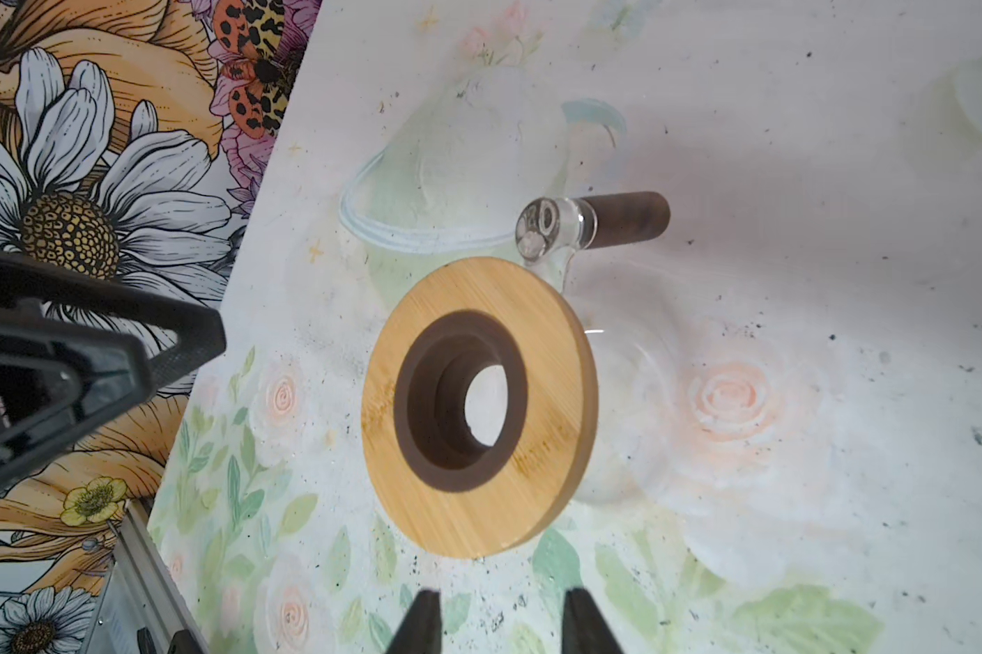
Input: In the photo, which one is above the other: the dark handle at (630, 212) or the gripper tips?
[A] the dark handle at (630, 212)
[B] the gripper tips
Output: A
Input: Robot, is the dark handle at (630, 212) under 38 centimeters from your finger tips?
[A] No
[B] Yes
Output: B
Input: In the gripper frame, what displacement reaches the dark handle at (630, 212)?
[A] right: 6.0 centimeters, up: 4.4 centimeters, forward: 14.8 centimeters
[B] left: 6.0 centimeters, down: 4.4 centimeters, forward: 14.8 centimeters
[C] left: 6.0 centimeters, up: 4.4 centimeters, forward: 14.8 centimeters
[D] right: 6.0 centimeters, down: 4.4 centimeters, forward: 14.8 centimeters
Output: A
